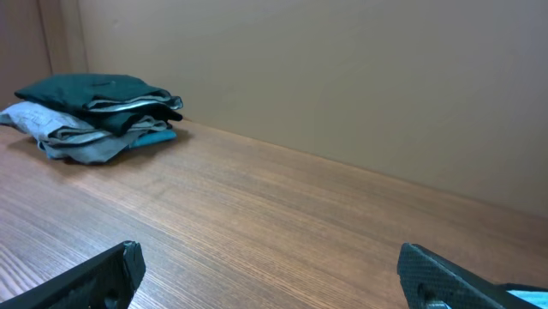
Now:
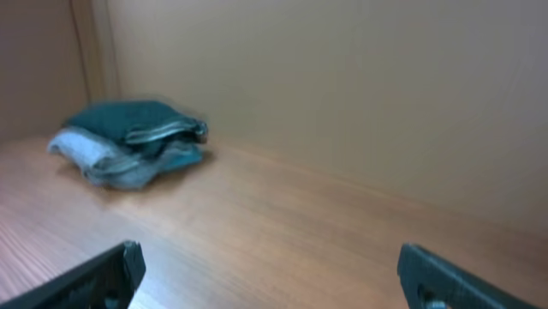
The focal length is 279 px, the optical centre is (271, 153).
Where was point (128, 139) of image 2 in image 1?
[91, 108]
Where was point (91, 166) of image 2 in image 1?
[47, 134]
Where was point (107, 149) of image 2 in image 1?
[67, 119]
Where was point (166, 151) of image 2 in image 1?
[136, 125]
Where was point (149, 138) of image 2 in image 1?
[116, 108]
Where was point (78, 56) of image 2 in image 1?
[38, 25]
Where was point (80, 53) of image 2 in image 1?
[40, 23]
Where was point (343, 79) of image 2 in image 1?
[326, 50]
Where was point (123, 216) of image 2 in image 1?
[84, 189]
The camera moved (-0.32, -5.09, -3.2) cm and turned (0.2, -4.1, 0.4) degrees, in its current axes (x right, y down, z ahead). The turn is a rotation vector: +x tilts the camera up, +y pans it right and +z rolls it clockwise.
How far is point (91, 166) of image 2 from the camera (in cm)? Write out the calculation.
Match in image 1: (47, 134)
Lens distortion: small
Without the rotation = (47, 134) rotated by (-0.2, 4.1, -0.4) degrees = (78, 137)
Disparity in y = 137 − 166 = -29 px
Pixels from centre = 137 − 153 = -16 px
Depth = (focal length × move down − pixels from centre × move ahead) ÷ disparity = (279 × (-5.09) − (-16) × (-3.2)) ÷ (-29) = (-1420.11 − 51.2) ÷ (-29) = -1471.31 ÷ (-29) = 50.7 cm
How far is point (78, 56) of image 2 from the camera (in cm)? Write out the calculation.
Match in image 1: (38, 25)
Lens distortion: small
Without the rotation = (38, 25) rotated by (-0.2, 4.1, -0.4) degrees = (70, 35)
Disparity in y = 35 − 56 = -21 px
Pixels from centre = 35 − 153 = -118 px
Depth = (focal length × move down − pixels from centre × move ahead) ÷ disparity = (279 × (-5.09) − (-118) × (-3.2)) ÷ (-21) = (-1420.11 − 377.6) ÷ (-21) = -1797.71 ÷ (-21) = 85.6 cm
